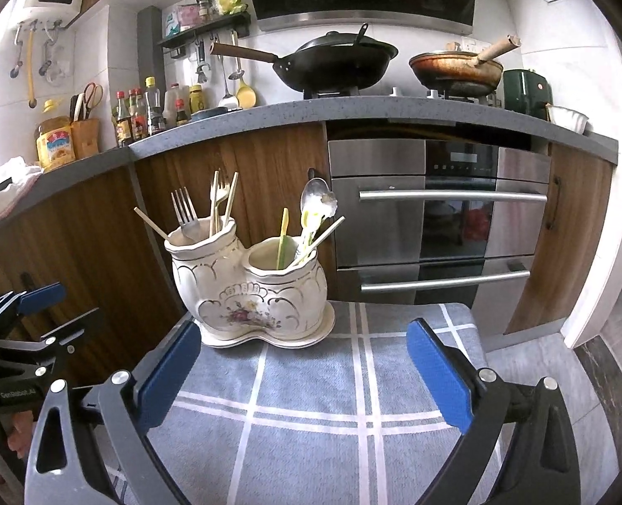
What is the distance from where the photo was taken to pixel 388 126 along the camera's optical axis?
51.0 cm

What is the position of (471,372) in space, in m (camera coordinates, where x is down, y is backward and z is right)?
(0.040, -0.067, 0.055)

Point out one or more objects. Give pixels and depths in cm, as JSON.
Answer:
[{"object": "cream-white glazed ceramic utensil holder", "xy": [259, 288], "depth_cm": 25.4}, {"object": "silver metal spoon", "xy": [317, 193], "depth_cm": 28.5}, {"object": "stainless steel oven", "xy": [438, 213], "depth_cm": 51.9}, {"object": "gold-coloured fork", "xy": [220, 194], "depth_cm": 29.6}, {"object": "grey stone worktop", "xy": [346, 106], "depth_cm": 40.7}, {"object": "black wok", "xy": [334, 64], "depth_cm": 53.1}]

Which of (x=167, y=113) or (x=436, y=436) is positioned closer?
(x=436, y=436)

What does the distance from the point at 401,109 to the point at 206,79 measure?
0.873 m

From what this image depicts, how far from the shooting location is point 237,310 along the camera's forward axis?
26.8 centimetres

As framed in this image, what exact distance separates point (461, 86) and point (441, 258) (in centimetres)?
51.4

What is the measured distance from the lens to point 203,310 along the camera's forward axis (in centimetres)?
25.9

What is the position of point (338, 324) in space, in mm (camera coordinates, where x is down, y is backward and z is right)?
(96, -333, 37)

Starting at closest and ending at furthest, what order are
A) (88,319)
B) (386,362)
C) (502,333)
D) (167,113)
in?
1. (88,319)
2. (386,362)
3. (502,333)
4. (167,113)

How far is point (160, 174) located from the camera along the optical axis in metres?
0.516

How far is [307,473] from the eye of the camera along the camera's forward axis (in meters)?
0.163

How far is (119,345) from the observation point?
0.437m

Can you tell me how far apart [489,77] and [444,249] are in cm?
53.8

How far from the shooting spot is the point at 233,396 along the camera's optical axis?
244 millimetres

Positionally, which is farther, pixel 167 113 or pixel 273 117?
pixel 167 113

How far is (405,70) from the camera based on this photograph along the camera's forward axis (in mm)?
803

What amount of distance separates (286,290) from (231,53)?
568 millimetres
